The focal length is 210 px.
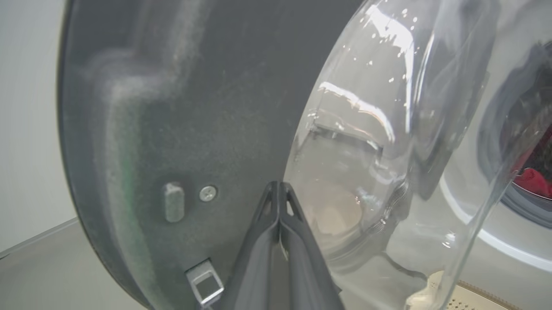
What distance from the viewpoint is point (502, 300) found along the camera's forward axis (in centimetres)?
38.8

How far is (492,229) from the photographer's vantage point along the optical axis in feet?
1.251

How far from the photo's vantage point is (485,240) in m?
0.389
